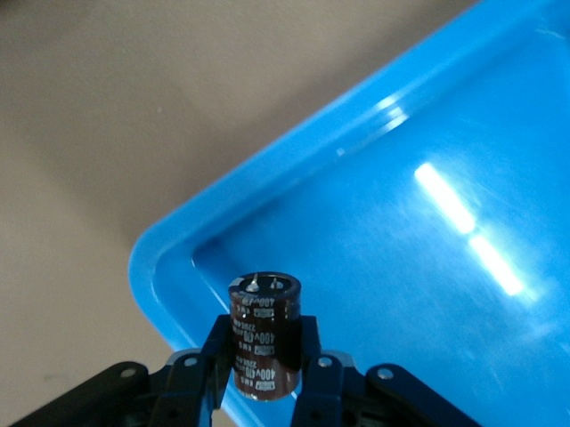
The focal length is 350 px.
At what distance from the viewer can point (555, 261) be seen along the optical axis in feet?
0.584

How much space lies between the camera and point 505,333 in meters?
0.193

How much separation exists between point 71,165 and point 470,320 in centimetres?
24.0

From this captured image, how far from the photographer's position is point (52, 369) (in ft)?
0.780

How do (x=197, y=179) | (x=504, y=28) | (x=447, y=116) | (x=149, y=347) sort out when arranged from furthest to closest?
(x=149, y=347) → (x=197, y=179) → (x=447, y=116) → (x=504, y=28)

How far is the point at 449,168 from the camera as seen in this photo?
168mm

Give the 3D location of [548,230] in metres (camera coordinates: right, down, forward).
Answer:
(0.132, 0.007, 0.174)

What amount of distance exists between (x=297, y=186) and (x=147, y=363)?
0.519ft

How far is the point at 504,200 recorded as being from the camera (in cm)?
17.1

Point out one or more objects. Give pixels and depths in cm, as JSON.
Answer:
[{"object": "electrolytic capacitor", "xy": [264, 334], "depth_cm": 13.0}, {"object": "tray", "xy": [178, 266], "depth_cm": 18.5}]

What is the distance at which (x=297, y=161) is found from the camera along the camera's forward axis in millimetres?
145

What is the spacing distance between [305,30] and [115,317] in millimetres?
201

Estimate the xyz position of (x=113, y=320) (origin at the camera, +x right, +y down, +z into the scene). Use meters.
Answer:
(-0.112, 0.067, 0.220)

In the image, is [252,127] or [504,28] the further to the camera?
[252,127]

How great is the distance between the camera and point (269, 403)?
0.686ft

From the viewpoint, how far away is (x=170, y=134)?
181 mm

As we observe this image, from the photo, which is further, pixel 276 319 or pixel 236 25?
pixel 236 25

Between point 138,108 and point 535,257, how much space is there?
0.726ft
